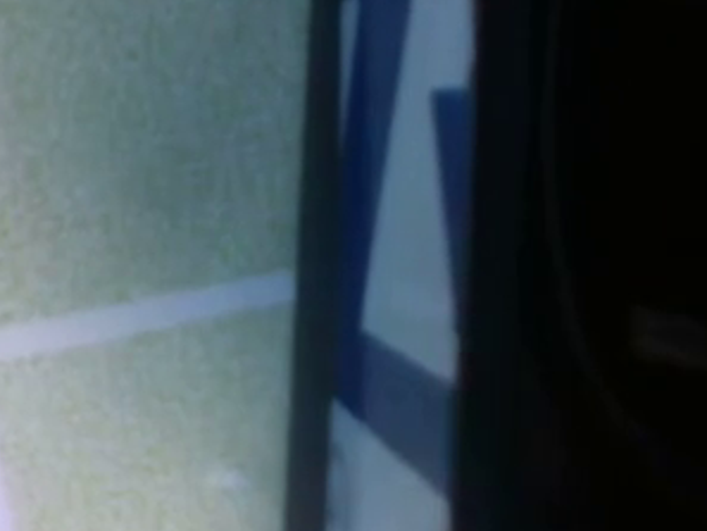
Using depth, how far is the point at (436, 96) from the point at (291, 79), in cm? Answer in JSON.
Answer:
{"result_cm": 2.5}
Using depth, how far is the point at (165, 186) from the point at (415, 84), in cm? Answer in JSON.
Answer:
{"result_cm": 2.7}
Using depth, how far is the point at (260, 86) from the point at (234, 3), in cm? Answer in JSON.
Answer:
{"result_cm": 0.7}
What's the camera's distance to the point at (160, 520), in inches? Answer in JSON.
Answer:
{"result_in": 4.8}
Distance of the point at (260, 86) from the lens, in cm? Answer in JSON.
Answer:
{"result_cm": 12.1}
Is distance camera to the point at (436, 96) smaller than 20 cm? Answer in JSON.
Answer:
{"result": true}
